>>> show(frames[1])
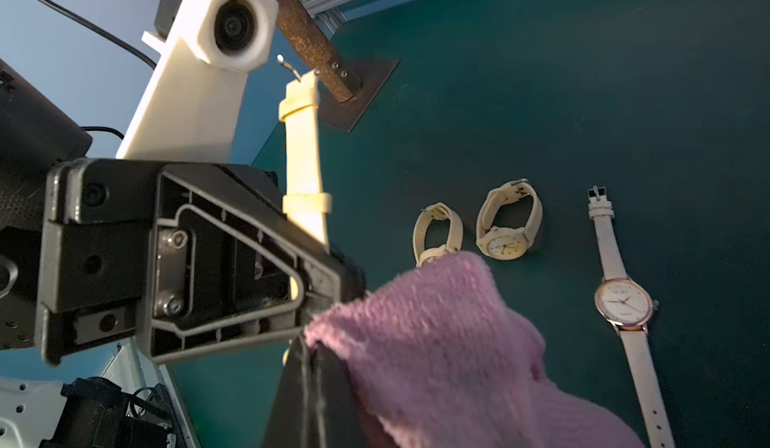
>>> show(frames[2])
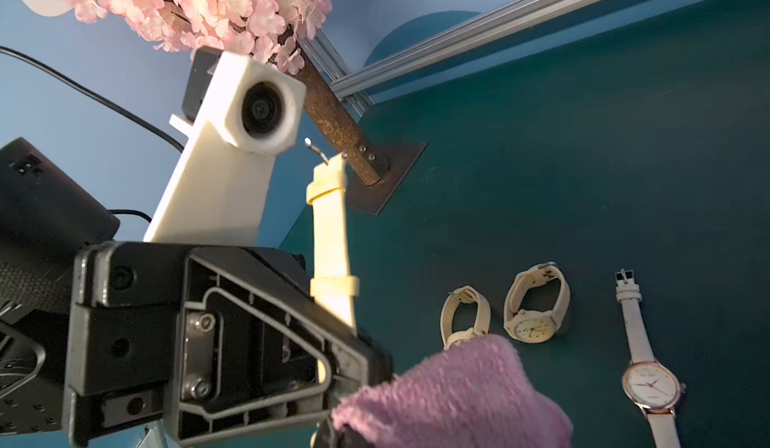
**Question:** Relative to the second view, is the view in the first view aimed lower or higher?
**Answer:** Lower.

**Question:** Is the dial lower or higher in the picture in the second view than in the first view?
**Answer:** Lower.

